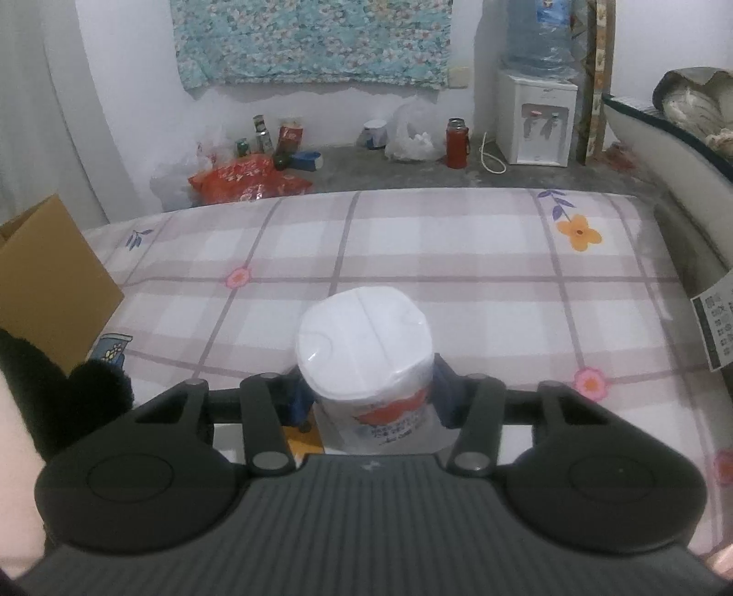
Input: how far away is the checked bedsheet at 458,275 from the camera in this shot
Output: 8.4 in.
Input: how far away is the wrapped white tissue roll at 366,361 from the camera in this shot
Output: 4.0 in.
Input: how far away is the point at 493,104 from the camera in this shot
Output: 51.0 in.
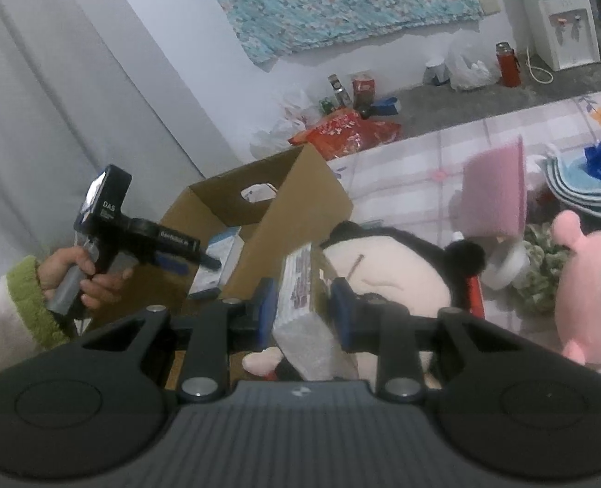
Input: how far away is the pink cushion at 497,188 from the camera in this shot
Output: 10.5 in.
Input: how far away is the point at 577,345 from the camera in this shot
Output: 6.8 in.
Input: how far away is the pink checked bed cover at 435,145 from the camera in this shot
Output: 18.2 in.
